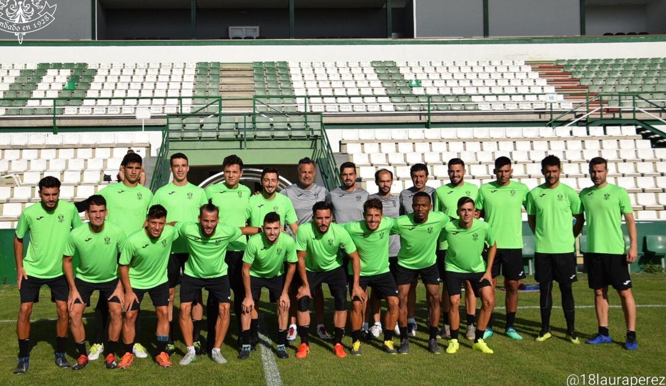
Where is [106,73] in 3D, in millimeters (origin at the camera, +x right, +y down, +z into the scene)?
(-7924, -4194, 22719)

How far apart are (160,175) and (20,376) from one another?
7.59 metres

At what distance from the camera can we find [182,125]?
47.5 ft

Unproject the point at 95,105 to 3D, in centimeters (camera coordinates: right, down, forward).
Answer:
(-694, -256, 1897)

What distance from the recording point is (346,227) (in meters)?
6.88

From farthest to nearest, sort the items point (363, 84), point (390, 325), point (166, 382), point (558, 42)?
point (558, 42) > point (363, 84) > point (390, 325) > point (166, 382)

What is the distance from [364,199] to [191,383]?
2.91 m

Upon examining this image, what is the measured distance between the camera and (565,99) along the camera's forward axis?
2148 centimetres

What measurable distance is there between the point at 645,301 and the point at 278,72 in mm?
16548

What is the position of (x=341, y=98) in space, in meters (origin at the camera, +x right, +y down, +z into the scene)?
(0.26, -2.97, 20.30)

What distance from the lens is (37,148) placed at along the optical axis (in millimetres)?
15742

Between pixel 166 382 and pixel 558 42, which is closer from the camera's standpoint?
pixel 166 382

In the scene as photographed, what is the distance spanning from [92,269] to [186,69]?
716 inches

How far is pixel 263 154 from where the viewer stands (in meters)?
14.2

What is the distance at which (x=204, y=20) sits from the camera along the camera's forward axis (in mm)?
29703

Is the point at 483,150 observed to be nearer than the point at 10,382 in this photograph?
No

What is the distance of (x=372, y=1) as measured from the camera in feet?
94.8

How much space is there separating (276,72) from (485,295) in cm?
1784

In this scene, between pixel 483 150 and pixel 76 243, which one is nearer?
pixel 76 243

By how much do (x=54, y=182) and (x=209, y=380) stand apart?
2.42 metres

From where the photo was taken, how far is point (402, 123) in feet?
62.5

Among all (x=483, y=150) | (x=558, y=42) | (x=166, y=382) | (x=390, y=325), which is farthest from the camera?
(x=558, y=42)

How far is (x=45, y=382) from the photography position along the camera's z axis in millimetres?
5773
